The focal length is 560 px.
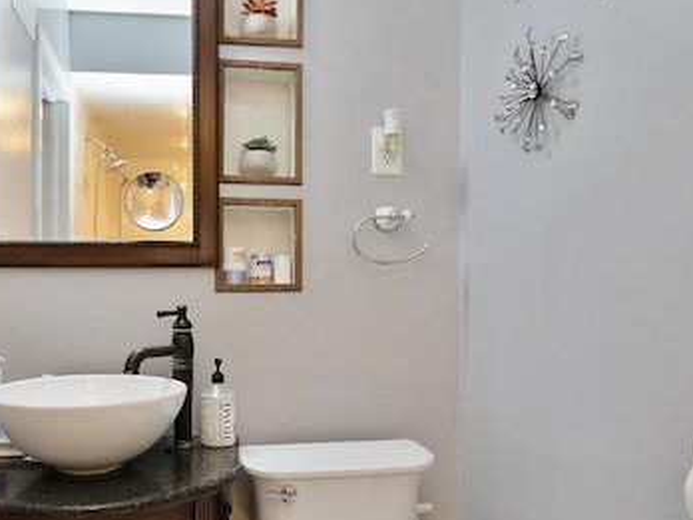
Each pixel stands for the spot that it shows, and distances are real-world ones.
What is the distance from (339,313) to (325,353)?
117 millimetres

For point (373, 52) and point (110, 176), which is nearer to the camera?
point (110, 176)

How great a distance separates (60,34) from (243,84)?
1.67 ft

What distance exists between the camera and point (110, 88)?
1420mm

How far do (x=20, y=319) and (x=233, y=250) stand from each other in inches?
23.4

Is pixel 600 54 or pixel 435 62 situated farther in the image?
pixel 435 62

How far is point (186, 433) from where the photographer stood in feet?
4.30

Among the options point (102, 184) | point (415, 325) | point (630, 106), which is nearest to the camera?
point (630, 106)

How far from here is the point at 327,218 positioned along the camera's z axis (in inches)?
62.2

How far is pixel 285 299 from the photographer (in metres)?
1.53

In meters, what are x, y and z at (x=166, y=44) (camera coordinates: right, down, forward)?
(-0.49, -0.58, 1.46)

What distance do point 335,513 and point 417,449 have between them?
0.28m

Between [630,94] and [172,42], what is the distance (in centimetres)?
105

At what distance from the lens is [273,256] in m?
1.56

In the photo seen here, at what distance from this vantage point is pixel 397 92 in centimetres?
166

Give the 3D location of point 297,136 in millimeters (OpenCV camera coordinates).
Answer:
(-144, -336, 1554)

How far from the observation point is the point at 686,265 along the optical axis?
3.40 ft

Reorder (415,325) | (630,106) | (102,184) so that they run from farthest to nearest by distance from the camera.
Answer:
(415,325) > (102,184) > (630,106)

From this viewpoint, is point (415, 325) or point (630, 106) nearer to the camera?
point (630, 106)

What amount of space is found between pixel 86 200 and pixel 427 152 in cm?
95

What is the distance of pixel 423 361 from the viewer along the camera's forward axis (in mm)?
1641

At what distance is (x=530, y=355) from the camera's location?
139cm

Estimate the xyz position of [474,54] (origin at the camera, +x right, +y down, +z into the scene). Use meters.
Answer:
(0.33, -0.56, 1.66)
